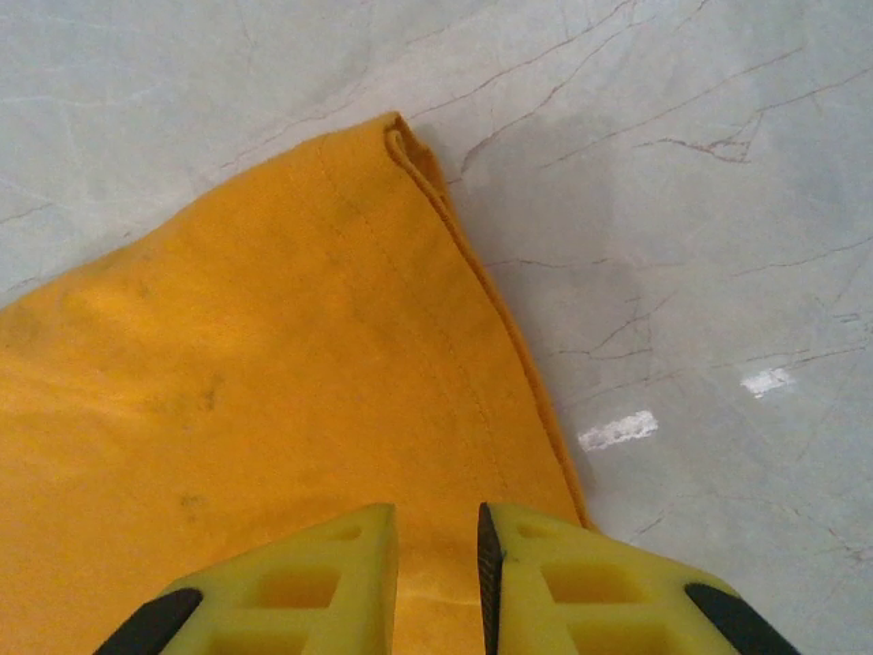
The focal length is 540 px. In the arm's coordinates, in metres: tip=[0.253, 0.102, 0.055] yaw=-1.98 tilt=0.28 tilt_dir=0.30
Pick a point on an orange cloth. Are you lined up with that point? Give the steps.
Orange cloth: at (302, 354)
Spot straight below the gripper: (467, 435)
Offset right in the image ≈ -0.041 m
Offset up in the image ≈ 0.018 m
Image right, in the arm's axes = (cos(yaw), sin(yaw)) = (cos(-1.98), sin(-1.98)) = (-0.398, -0.917)
Image up, in the arm's axes = (-sin(yaw), cos(yaw)) = (0.917, -0.398)
Move = offset right × image right + offset up × image up = -0.041 × (-0.398, -0.917) + 0.018 × (0.917, -0.398) = (0.033, 0.030) m
New position = tip + move = (0.253, 0.102) + (0.033, 0.030) = (0.286, 0.132) m
Distance to move = √(0.033² + 0.030²) = 0.045 m
Lined up (within 0.02 m)? 0.045 ≥ 0.02, so no
